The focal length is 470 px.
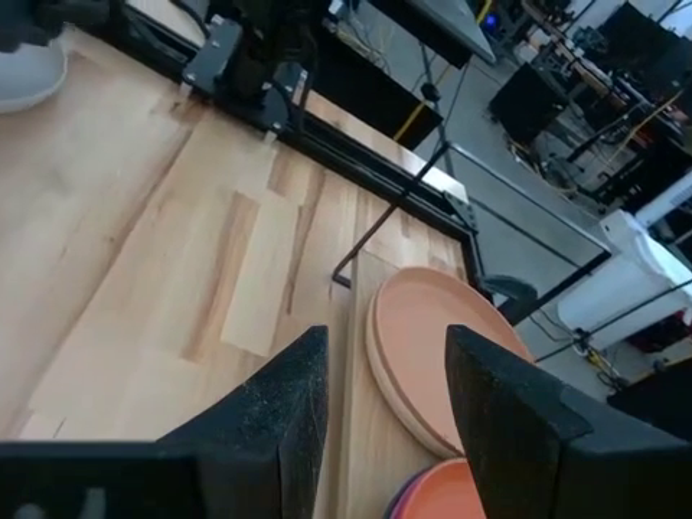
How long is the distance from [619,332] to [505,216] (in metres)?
0.99

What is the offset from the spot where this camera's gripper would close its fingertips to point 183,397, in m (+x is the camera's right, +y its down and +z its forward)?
(-0.120, 0.074, 0.203)

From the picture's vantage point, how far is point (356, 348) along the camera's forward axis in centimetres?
36.4

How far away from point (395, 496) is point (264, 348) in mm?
152

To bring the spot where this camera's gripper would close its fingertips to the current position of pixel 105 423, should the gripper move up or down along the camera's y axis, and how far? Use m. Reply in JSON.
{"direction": "down", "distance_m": 0.079}

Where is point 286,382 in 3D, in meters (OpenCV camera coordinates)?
(-0.010, 0.020, 0.075)

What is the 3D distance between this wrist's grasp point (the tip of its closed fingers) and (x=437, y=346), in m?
0.29

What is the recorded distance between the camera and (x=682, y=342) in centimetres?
304.8

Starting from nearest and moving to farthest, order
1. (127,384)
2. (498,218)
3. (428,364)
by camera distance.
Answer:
(127,384), (428,364), (498,218)

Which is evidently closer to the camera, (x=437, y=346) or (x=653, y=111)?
(x=437, y=346)

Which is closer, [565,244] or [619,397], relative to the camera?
[619,397]

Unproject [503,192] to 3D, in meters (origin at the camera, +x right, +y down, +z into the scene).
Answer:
(1.141, -0.484, 3.354)

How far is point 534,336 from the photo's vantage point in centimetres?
232.4

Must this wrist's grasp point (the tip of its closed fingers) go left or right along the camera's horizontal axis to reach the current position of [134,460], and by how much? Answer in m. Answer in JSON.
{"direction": "left", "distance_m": 0.027}

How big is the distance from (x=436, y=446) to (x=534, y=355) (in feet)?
6.90

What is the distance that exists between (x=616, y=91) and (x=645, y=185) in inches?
34.23

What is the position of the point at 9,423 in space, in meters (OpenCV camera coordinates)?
(-0.182, 0.089, 0.250)

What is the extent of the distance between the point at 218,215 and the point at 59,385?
207 mm

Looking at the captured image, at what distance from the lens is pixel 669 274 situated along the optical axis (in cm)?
220.8

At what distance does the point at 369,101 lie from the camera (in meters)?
1.47

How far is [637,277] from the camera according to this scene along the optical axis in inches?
90.44

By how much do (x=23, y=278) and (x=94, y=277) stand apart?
42 mm

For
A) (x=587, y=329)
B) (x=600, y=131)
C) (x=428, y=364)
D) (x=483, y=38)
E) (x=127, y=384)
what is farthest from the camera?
(x=600, y=131)

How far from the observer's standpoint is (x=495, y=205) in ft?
10.23

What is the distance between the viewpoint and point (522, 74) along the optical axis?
411.2 cm

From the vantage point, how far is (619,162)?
4.15m

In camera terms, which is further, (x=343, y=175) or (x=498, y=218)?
(x=498, y=218)
